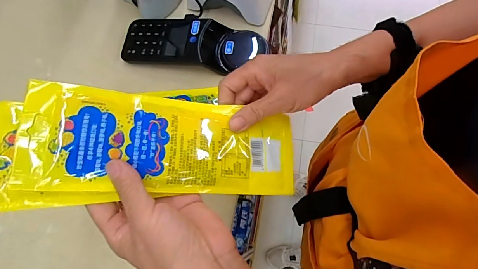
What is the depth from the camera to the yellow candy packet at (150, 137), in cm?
27.5
